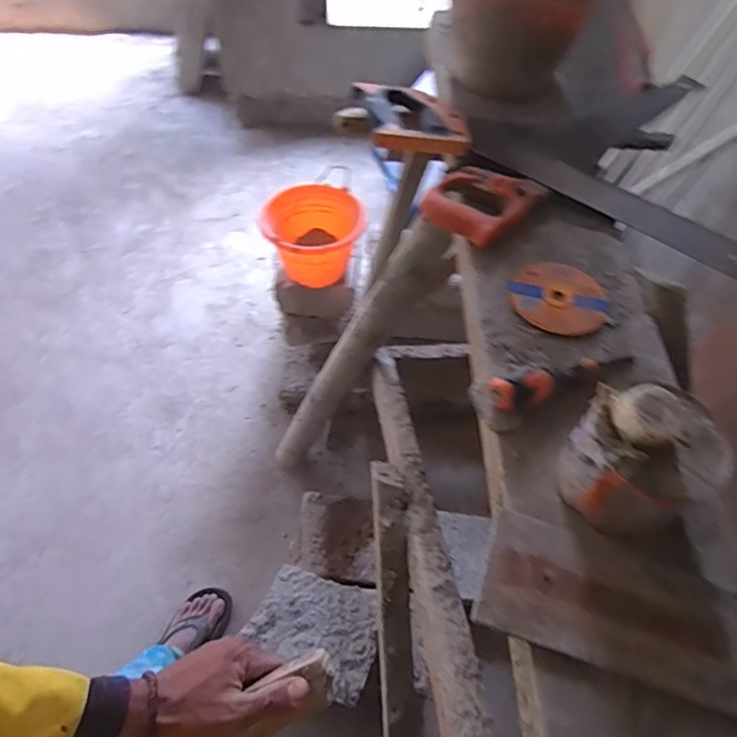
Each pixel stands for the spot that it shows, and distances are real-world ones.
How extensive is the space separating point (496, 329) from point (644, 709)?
341mm

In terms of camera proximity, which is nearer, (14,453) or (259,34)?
(14,453)

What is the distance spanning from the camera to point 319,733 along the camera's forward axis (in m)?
1.183

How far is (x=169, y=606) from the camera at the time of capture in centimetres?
129.6

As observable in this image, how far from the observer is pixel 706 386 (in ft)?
3.566

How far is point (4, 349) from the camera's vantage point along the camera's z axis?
1.610 meters

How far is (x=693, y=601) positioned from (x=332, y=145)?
2.106 meters

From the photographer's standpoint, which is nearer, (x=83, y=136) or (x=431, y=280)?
(x=431, y=280)

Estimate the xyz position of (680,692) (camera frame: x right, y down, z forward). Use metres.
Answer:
(0.220, 0.229, 0.399)

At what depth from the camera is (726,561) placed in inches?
18.16

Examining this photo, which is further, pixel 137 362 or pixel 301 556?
pixel 137 362

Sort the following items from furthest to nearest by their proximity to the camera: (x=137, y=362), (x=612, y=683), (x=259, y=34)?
(x=259, y=34)
(x=137, y=362)
(x=612, y=683)

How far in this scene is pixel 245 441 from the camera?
153.3 cm

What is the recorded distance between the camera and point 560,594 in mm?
429

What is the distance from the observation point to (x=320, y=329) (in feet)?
4.552

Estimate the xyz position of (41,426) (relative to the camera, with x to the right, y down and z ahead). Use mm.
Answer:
(-921, 164, 1509)

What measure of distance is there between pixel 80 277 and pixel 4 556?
884 millimetres

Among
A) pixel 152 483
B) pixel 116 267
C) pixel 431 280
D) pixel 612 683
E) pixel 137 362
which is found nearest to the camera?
pixel 612 683

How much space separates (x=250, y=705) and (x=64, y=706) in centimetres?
12.7

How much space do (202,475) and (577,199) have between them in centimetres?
118.2

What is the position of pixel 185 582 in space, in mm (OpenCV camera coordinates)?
(-453, 527, 1336)

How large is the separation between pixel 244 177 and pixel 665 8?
1.456 m

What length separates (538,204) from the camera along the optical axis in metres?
0.675
